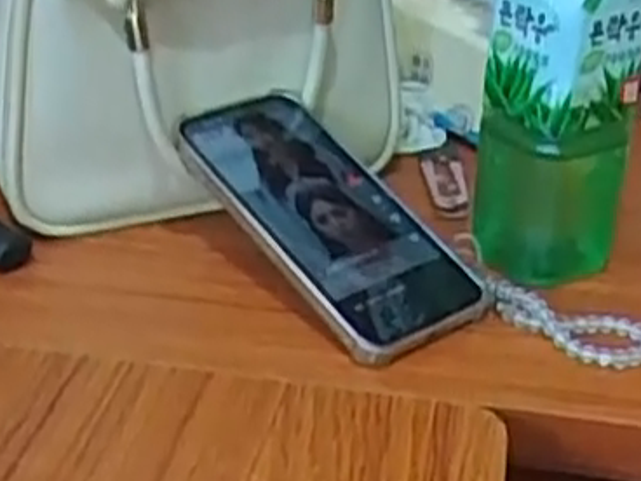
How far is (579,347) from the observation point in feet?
1.635

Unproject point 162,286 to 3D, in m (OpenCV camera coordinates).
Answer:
(-0.078, 0.023, 0.543)

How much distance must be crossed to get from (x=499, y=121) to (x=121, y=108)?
18.4 cm

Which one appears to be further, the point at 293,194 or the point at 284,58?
the point at 284,58

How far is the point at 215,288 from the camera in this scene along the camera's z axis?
0.546 m

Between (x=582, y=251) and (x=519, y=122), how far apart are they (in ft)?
0.274

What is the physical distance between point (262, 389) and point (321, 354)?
0.037m

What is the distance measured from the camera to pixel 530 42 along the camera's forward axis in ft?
1.653

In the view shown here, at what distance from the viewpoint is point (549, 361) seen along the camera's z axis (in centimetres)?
49.4

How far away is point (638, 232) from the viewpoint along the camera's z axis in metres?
0.603

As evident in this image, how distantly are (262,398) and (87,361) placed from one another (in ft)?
0.270

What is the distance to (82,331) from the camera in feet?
1.647

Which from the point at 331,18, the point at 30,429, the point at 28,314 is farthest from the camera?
the point at 331,18

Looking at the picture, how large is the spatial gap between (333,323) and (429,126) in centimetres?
23.7

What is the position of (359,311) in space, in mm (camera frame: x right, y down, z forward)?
(18, 32, 502)

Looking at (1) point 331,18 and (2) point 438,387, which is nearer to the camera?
(2) point 438,387

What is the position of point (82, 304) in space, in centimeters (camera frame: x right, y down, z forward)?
(-11.4, 3.0, 52.5)

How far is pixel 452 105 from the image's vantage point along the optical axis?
703 millimetres

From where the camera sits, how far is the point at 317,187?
1.774 ft

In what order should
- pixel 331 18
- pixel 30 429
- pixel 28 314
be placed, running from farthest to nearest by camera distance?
pixel 331 18
pixel 28 314
pixel 30 429

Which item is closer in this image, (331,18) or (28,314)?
(28,314)

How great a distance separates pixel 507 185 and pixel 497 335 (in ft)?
0.254

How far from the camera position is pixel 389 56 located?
2.202ft
